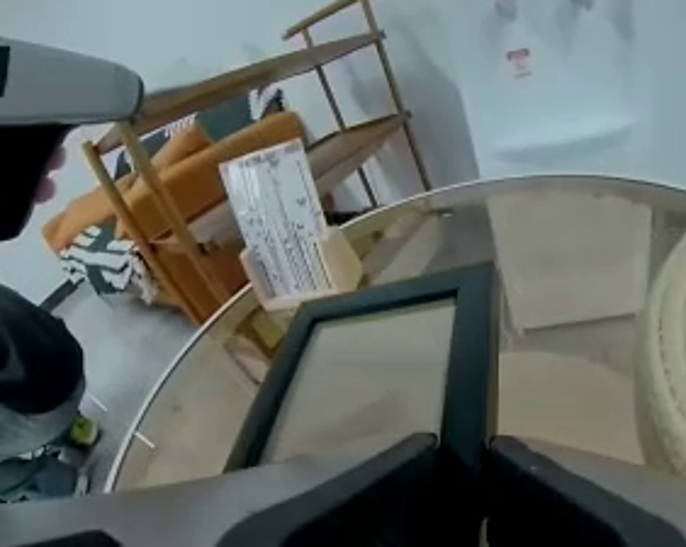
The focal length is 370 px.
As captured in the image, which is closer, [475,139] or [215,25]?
[475,139]

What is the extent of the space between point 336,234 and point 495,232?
215mm

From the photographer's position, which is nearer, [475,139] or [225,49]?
[475,139]

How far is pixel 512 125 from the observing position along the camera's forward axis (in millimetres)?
508

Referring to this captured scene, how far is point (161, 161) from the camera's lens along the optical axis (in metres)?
1.095

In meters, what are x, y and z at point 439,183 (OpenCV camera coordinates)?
(0.312, -0.305, 1.178)

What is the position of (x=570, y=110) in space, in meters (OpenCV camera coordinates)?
(0.342, -0.261, 0.464)

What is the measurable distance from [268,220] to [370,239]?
15.6 cm

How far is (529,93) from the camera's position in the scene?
48.0 centimetres

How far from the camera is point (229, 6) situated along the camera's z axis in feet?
3.936

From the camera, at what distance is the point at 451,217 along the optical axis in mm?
453

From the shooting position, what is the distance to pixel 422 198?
1.531ft

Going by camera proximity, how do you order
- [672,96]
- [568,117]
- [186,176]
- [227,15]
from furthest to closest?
[227,15]
[186,176]
[672,96]
[568,117]

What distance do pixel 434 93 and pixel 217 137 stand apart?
2.887ft

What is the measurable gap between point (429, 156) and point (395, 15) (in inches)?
17.50

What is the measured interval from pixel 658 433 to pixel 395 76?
3.757 feet

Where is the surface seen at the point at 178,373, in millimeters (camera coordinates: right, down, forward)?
(-166, 98, 372)

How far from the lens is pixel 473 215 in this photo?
440 mm

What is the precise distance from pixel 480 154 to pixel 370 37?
510 mm

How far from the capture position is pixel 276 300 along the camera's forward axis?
0.383 m

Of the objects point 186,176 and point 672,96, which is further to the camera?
point 186,176

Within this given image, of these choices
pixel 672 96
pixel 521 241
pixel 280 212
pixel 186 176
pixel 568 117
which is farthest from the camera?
pixel 186 176

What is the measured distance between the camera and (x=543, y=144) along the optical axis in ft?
1.579
